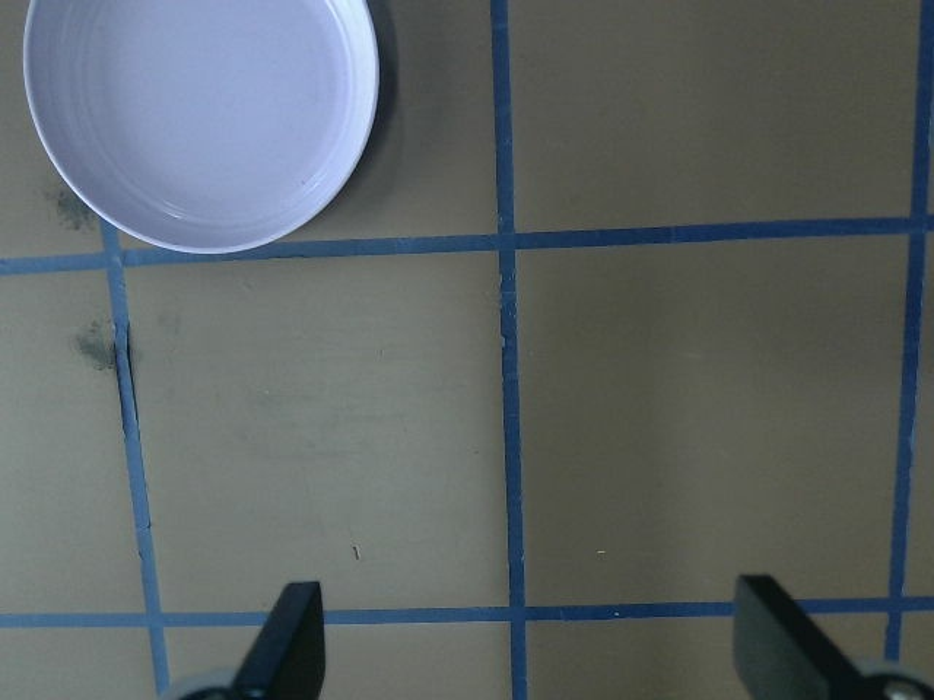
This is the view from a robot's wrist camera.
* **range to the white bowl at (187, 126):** 39.5 centimeters
